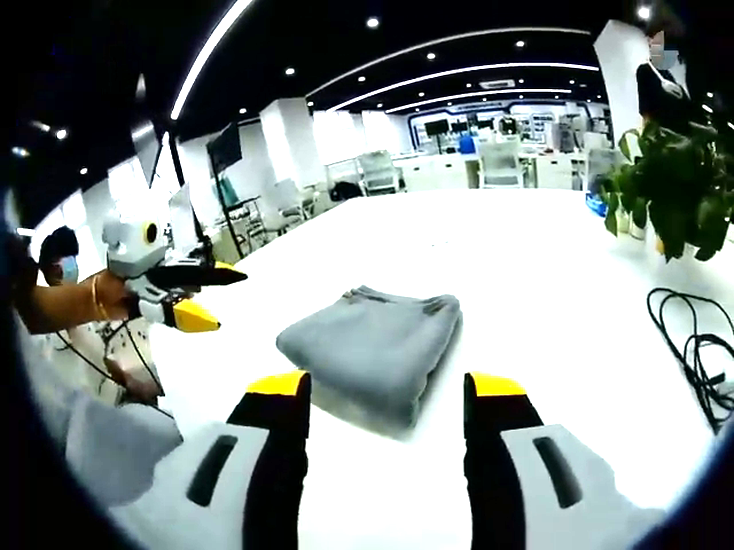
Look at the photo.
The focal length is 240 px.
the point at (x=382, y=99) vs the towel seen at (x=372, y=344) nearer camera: The towel seen at (x=372, y=344).
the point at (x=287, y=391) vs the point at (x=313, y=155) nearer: The point at (x=287, y=391).
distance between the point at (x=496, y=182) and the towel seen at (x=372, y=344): 2.67 metres.
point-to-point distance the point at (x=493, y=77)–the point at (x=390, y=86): 2.55 metres.
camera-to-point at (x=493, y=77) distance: 3.93 metres.
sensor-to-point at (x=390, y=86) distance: 4.32 metres.
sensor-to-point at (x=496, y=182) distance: 2.35 metres.
